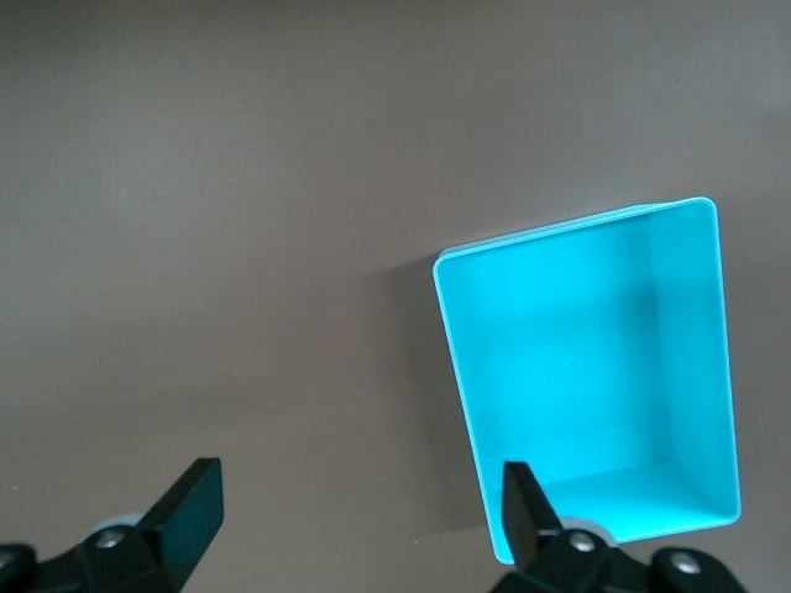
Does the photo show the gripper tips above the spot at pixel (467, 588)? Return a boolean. true
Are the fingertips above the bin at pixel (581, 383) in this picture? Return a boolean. false
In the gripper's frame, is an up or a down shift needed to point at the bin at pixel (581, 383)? down
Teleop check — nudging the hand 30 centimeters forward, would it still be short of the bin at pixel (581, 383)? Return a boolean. true
